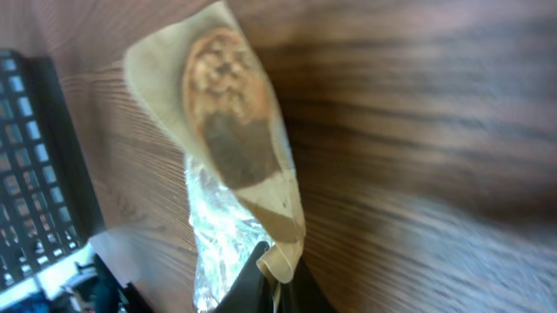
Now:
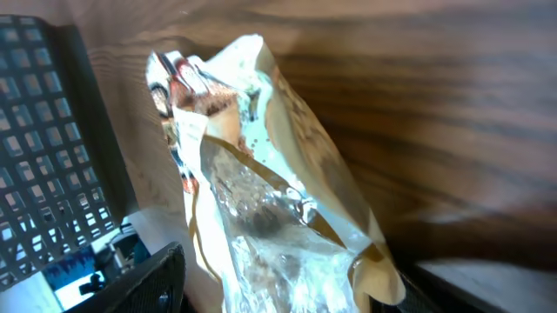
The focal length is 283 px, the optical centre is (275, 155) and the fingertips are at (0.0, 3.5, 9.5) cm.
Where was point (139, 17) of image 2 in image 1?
[114, 49]
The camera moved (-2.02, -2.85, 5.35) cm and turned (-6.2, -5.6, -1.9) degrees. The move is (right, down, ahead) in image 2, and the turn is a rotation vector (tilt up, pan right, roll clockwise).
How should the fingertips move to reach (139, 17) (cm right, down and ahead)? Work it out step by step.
Same point in image 1: (114, 49)
Lens distortion: small
Without the rotation = (114, 49) rotated by (6.2, 5.6, 1.9) degrees = (146, 14)
Parallax in x = 146 - 139 = 7 px, too small to triangulate
Depth ≈ 20.0 cm
Right of the camera = (x - centre x) * depth / focal length = (139 - 275) * 20.0 / 283 = -9.6 cm
Down from the camera = (y - centre y) * depth / focal length = (17 - 155) * 20.0 / 283 = -9.8 cm
From the fingertips = (right, down, depth) - fingertips = (-9.6, -9.8, 20.0) - (0.0, 3.5, 9.5) = (-9.6, -13.3, 10.5) cm
Between the fingers? no
